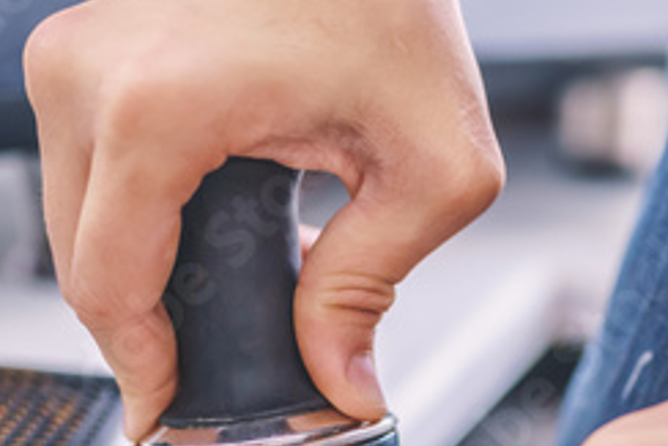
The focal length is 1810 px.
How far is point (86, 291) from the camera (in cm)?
44.0
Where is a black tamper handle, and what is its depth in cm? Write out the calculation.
Location: (239, 299)
Edges: (234, 422), (245, 160)
Apparent size = sqrt((245 - 234)^2 + (422 - 160)^2) = 262 px
Physical size: about 6.5 cm
Depth = focal length * physical size / apparent size = 1810 * 6.5 / 262 = 44.9 cm
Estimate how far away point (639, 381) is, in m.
0.528
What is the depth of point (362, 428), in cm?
45.9
